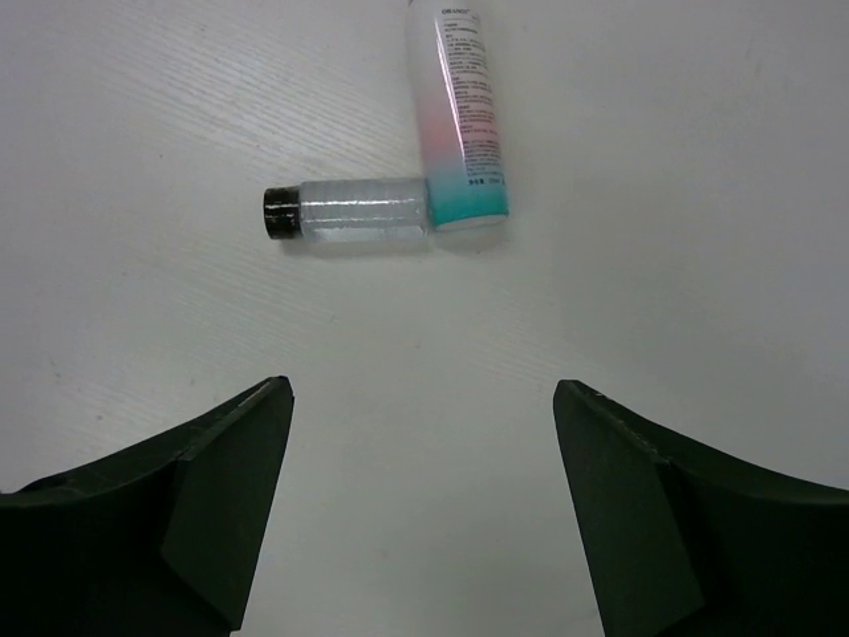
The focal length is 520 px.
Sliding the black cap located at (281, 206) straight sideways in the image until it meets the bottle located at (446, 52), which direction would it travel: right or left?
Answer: Right.
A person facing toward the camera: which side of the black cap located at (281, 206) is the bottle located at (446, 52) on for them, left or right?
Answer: Left.
